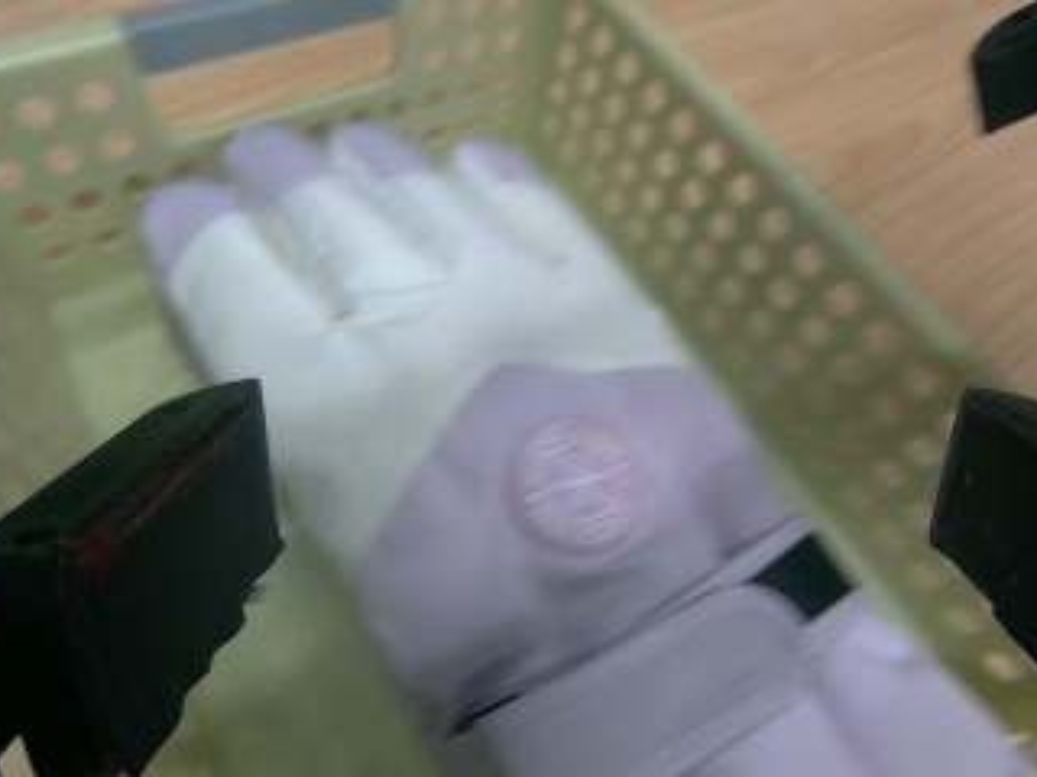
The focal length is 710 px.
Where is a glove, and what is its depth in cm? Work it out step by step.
Pixel: (387, 305)
Endpoints: (383, 662), (714, 386)
Apparent size = sqrt((714 - 383)^2 + (662 - 386)^2) = 431 px
Physical size: about 10.3 cm
Distance = focal length * physical size / apparent size = 710 * 10.3 / 431 = 17.0 cm
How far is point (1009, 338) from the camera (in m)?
0.293
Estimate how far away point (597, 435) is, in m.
0.162
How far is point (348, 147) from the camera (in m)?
0.204
